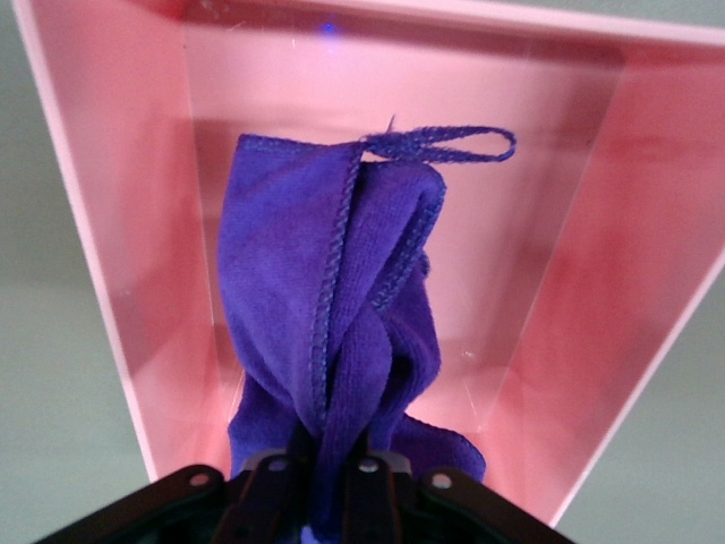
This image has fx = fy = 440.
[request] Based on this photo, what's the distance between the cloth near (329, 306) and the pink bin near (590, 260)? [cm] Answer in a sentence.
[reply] The 3D distance between the cloth near (329, 306) and the pink bin near (590, 260) comes to 17.3 cm.
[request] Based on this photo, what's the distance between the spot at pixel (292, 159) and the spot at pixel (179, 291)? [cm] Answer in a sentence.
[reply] The 3D distance between the spot at pixel (292, 159) and the spot at pixel (179, 291) comes to 11.4 cm.
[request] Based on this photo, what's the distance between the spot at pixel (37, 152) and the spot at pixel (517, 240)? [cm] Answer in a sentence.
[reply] The 3D distance between the spot at pixel (37, 152) and the spot at pixel (517, 240) comes to 27.2 cm.
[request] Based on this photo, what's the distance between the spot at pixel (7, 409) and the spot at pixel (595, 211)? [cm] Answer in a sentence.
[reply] The 3D distance between the spot at pixel (7, 409) and the spot at pixel (595, 211) comes to 43.2 cm.
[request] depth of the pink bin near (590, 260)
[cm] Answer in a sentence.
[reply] Along the camera's viewing axis, the pink bin near (590, 260) is 23.9 cm out.
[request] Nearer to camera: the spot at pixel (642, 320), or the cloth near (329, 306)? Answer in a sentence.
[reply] Comparing the spot at pixel (642, 320) and the cloth near (329, 306), the smaller distance from the camera belongs to the cloth near (329, 306).
